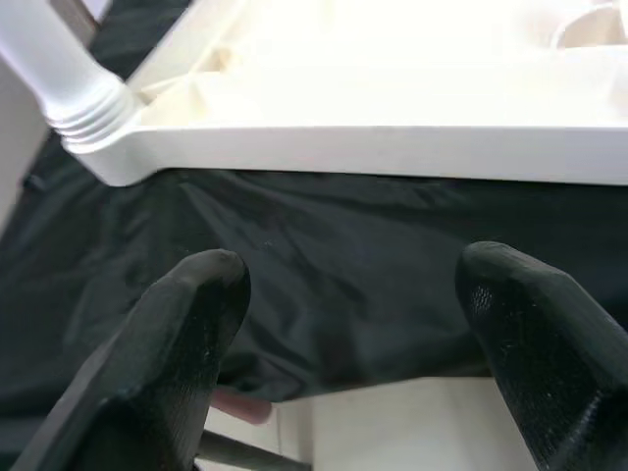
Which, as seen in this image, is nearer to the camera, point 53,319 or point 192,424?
point 192,424

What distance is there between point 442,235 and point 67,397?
17.1 centimetres

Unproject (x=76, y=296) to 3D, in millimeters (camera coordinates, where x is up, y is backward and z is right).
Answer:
(-37, -242, -148)

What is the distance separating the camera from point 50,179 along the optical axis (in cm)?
33.5

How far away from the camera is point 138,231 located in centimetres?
25.8

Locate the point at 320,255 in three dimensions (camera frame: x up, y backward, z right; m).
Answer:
(-0.011, -0.211, 0.001)

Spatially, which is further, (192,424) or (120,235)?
(120,235)

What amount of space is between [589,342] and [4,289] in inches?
12.79

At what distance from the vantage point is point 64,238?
277 millimetres

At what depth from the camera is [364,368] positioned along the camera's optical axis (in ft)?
0.58

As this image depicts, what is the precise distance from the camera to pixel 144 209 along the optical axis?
0.880ft

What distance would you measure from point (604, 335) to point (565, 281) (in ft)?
0.04

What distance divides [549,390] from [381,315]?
0.12 meters

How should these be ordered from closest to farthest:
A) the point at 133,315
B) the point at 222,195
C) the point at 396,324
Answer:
the point at 133,315 < the point at 396,324 < the point at 222,195

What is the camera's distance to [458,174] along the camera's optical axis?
207mm

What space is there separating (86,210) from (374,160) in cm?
21.1

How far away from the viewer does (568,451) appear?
63 mm

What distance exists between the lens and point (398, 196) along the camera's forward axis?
21.7 centimetres

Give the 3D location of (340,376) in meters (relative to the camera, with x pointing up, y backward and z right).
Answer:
(-0.063, -0.178, 0.010)

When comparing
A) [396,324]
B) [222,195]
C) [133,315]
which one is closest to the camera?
[133,315]

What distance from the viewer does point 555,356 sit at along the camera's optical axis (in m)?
0.07

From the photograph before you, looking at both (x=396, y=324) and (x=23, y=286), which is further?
(x=23, y=286)

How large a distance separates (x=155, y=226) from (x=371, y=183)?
14.0 cm
